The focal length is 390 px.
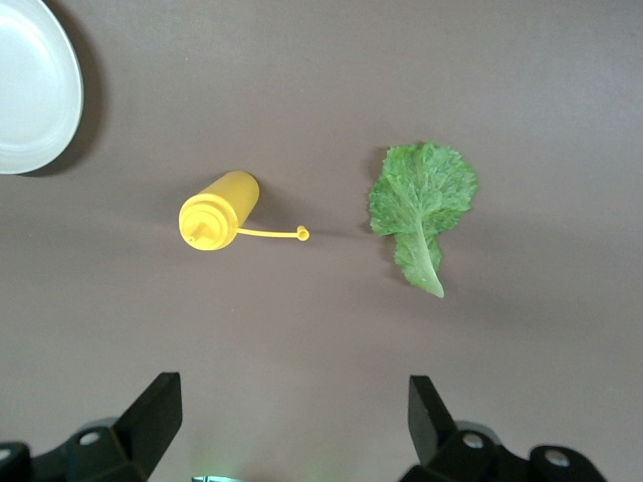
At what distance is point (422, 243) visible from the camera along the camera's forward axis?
0.432 m

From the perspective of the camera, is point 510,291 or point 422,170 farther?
point 510,291

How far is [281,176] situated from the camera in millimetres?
439

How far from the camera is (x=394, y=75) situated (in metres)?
0.404

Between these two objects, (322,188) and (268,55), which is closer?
(268,55)

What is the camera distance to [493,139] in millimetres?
423

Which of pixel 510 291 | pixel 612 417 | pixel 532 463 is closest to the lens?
pixel 532 463

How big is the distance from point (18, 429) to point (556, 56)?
0.844 meters

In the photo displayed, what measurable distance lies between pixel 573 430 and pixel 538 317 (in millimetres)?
200

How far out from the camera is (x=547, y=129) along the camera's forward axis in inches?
16.47

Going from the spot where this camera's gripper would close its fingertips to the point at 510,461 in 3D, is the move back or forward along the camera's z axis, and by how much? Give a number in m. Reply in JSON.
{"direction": "back", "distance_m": 0.061}

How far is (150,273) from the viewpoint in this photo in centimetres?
48.1

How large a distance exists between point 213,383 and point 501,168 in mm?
458

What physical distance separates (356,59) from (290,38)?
7.0 cm

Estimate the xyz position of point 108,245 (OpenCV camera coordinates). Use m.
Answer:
(-0.263, 0.003, 0.470)

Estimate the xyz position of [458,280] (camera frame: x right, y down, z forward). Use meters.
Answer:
(0.165, 0.047, 0.478)

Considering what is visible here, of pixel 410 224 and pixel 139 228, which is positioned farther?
pixel 139 228

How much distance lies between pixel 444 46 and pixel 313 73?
0.446 ft

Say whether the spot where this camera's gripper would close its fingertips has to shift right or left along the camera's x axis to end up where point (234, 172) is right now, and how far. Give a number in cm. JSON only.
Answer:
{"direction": "left", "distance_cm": 8.8}

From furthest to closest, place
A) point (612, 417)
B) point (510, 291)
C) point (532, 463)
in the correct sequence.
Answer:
point (612, 417)
point (510, 291)
point (532, 463)

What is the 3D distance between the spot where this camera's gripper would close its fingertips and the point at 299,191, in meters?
0.306

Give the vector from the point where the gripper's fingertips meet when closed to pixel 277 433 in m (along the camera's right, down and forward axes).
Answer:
(-0.057, 0.216, 0.396)

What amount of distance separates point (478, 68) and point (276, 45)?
8.26 inches

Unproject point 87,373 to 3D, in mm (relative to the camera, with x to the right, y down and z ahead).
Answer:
(-326, 179, 530)

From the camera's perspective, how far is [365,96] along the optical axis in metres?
0.411

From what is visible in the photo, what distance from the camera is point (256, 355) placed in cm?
51.8

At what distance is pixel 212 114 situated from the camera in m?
0.419
